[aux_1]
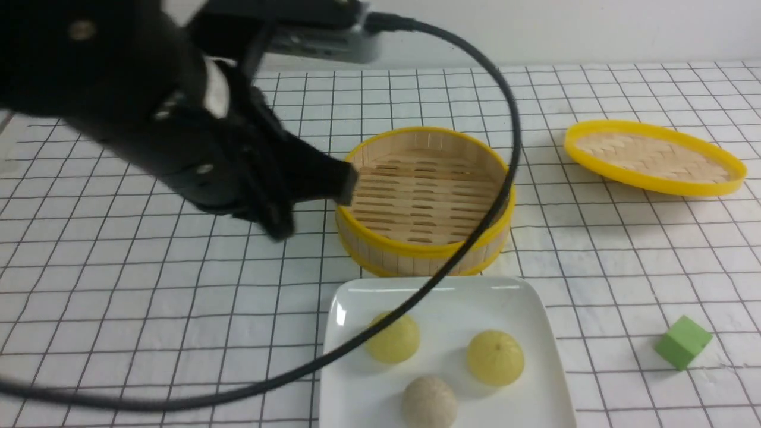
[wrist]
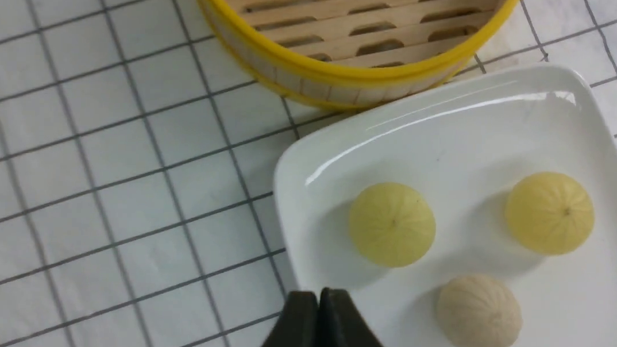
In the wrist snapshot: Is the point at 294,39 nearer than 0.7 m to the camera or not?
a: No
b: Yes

b

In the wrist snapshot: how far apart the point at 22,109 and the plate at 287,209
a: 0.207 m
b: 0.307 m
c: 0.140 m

a

